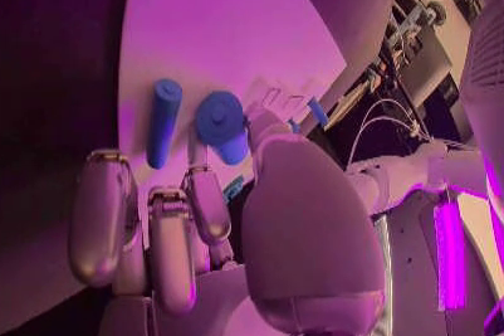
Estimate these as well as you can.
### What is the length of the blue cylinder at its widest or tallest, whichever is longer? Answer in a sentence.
The actual length of the blue cylinder is close to 5.6 cm.

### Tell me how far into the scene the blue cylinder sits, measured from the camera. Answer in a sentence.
The estimated depth of the blue cylinder from the camera is 8.7 cm.

